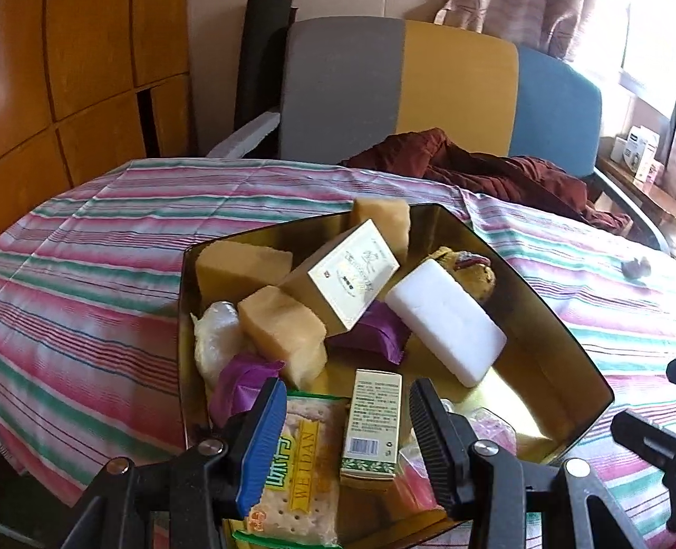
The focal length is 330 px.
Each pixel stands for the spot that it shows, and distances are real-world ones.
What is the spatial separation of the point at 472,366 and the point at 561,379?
90 mm

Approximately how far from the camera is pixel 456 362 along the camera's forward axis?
0.722 ft

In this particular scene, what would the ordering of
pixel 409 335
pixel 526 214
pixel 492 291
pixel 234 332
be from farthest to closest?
pixel 526 214, pixel 492 291, pixel 409 335, pixel 234 332

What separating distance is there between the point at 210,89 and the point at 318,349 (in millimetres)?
1416

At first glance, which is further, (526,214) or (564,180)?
(564,180)

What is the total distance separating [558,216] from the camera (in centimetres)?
50.0

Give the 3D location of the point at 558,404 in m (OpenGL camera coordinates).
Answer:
(0.188, -0.107, -0.215)

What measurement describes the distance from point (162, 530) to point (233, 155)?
0.731 m

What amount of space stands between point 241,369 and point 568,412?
260 millimetres

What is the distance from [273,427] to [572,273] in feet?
1.428

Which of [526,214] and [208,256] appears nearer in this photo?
[208,256]

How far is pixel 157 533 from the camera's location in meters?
0.137

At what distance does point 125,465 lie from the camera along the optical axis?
2.39 inches

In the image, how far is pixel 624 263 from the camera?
398 mm

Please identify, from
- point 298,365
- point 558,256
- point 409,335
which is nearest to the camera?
point 298,365

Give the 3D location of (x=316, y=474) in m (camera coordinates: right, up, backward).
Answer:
(-0.013, -0.114, -0.161)

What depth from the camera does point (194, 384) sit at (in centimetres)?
19.4

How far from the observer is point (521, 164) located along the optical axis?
0.609 metres

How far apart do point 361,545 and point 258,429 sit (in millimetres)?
135

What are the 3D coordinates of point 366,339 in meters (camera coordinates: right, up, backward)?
(0.021, -0.048, -0.240)

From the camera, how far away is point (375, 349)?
23.9cm

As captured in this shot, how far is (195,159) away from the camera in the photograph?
1.989 feet

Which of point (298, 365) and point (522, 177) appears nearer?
point (298, 365)
